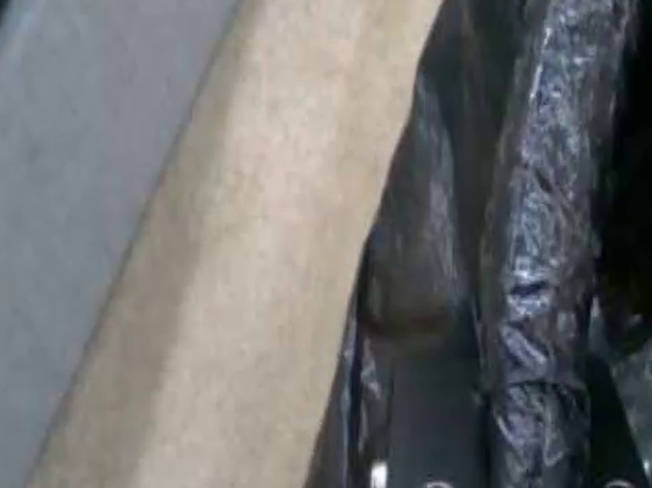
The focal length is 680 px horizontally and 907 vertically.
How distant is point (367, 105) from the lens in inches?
23.90

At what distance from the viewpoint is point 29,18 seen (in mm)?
468

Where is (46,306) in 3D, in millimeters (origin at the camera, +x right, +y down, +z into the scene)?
(-200, 36, 523)

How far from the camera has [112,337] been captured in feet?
1.894

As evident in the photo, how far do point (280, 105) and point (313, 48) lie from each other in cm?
5.4

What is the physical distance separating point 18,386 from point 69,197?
0.107 metres

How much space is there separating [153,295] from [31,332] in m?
0.098

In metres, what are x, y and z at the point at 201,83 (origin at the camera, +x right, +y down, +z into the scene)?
(-0.112, -0.110, 0.666)

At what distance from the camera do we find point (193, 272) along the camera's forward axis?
584mm

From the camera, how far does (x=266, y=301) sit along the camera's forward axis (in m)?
0.552

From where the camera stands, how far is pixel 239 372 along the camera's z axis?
1.745ft

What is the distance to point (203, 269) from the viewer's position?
22.87 inches

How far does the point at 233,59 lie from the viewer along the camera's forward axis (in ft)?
2.206

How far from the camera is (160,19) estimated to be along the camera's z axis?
1.947 ft

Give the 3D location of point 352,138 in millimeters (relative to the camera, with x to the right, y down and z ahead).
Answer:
(24, -67, 595)

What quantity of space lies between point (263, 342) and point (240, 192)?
0.379 ft

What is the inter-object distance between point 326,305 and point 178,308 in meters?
0.125

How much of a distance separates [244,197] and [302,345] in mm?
125
